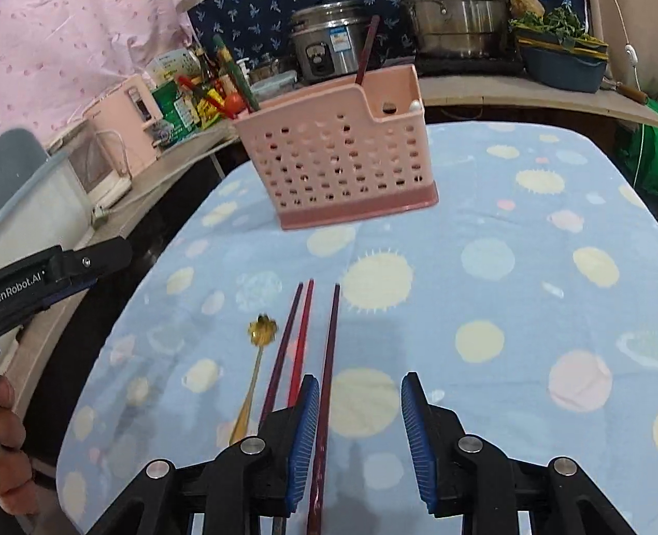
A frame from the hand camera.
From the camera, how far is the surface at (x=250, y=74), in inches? The surface at (x=250, y=74) sits about 39.1 in away.
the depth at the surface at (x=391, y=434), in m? The surface at (x=391, y=434) sits about 0.177 m away.
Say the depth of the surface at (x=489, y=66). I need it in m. Somewhere near 0.606 m.
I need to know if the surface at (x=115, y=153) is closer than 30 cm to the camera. no
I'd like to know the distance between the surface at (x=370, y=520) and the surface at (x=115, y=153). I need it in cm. That's roughly 85.6 cm.
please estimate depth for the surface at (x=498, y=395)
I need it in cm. Roughly 17.0 cm.
